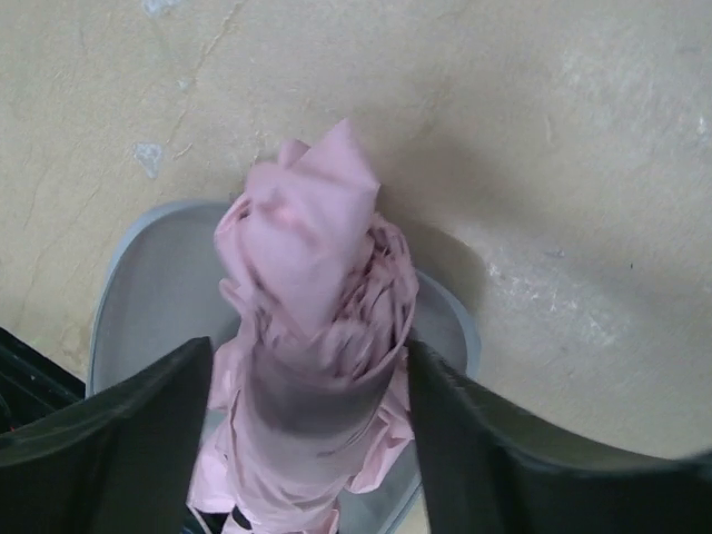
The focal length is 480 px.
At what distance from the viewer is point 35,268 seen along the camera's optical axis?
0.930 feet

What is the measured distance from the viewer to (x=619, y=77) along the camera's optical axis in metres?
0.16

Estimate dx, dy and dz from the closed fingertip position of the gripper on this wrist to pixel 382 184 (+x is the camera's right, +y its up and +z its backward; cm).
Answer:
(2.5, 5.9, -5.1)

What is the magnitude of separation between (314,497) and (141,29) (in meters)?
0.20

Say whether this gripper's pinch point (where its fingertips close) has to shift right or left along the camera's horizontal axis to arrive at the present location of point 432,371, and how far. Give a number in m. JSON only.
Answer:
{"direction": "right", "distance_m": 0.033}

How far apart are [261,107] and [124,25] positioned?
0.07 meters

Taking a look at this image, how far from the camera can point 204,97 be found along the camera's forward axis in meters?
0.20

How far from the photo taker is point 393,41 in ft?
0.58

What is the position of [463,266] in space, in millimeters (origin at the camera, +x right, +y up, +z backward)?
(44, 0, -203)

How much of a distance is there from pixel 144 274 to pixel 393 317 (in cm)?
16.8

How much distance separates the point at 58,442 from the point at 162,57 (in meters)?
0.18

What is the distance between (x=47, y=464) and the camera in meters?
0.06

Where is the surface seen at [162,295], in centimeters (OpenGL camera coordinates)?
(-10.6, -1.6, -25.7)

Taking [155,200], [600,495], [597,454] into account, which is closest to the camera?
[600,495]

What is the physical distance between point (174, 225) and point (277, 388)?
0.13 meters

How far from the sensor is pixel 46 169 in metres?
0.25

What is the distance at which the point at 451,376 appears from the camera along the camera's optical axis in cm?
11.0

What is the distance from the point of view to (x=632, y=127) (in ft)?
0.54

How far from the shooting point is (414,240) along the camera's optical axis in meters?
0.20

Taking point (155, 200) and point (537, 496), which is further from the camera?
point (155, 200)

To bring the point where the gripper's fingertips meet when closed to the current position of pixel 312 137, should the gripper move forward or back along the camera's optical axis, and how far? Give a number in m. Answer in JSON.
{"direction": "forward", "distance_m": 0.052}

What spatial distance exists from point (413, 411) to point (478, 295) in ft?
0.28

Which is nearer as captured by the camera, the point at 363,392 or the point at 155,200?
the point at 363,392

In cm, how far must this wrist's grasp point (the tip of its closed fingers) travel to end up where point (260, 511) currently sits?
6.7

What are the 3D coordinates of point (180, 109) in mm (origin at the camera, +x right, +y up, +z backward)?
(-79, 71, -211)

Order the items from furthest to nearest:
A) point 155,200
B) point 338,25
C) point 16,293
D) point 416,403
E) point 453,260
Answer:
point 16,293, point 155,200, point 453,260, point 338,25, point 416,403
